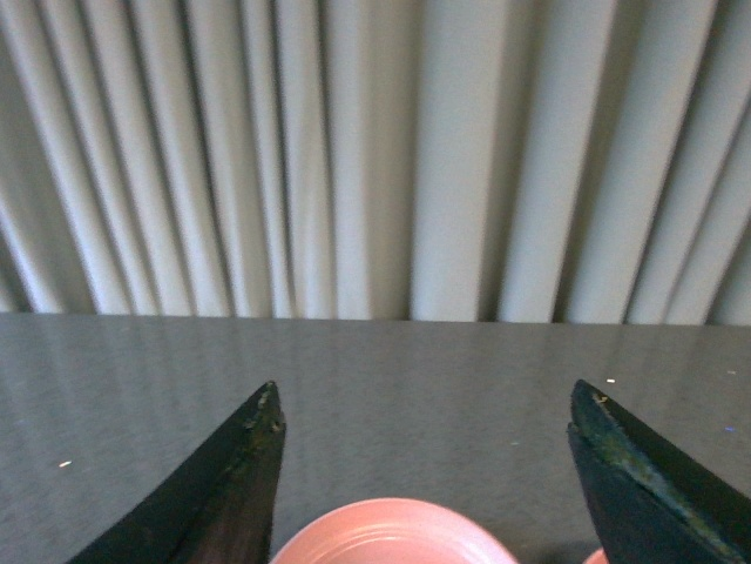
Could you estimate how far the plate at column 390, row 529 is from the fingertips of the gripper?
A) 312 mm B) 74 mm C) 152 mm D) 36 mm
A)
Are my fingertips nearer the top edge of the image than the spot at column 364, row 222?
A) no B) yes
A)
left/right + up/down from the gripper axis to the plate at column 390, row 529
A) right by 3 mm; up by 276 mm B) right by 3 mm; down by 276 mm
B)
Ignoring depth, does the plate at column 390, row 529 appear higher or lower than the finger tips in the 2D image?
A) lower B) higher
A)
